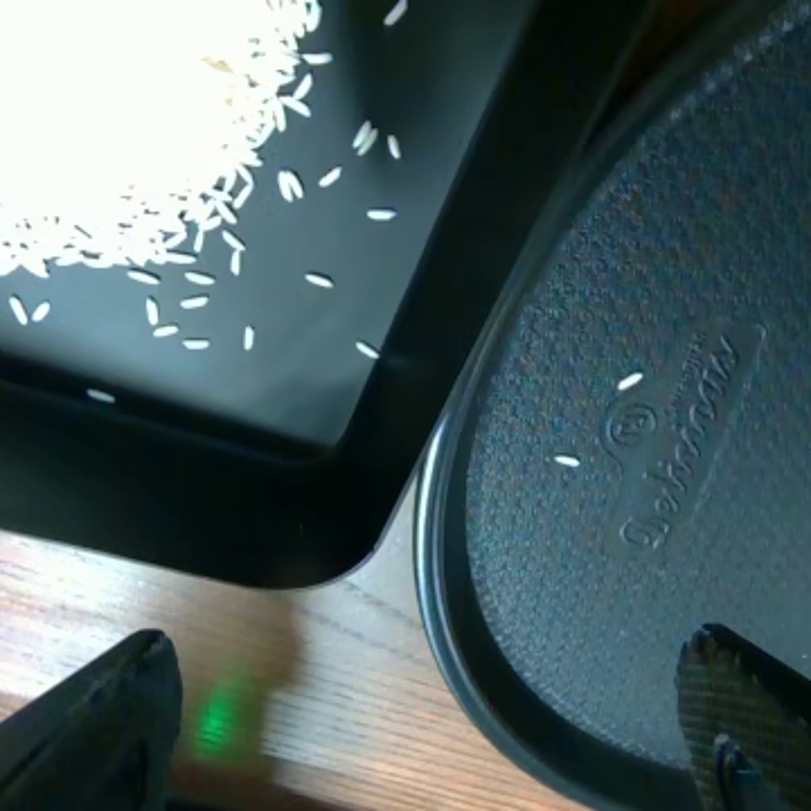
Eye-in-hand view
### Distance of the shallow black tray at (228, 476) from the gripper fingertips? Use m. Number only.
0.12

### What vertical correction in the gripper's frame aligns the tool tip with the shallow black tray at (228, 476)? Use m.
down 0.03

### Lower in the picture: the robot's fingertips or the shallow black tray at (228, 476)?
the robot's fingertips

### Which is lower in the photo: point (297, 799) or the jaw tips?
point (297, 799)

